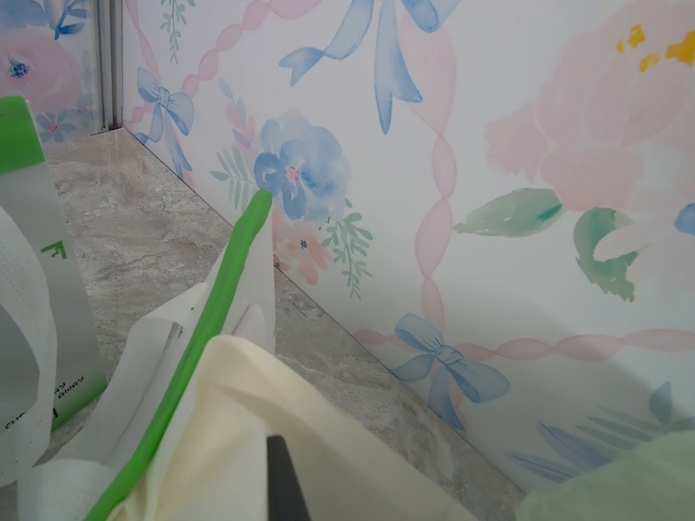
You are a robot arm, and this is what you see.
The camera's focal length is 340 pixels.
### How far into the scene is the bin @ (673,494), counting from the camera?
Around 15.9 cm

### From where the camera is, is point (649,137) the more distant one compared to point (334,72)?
Nope

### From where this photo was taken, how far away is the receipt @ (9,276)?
Around 12.5 cm

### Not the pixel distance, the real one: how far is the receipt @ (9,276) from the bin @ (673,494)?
Around 29.0 cm

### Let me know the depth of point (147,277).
Around 40.3 cm

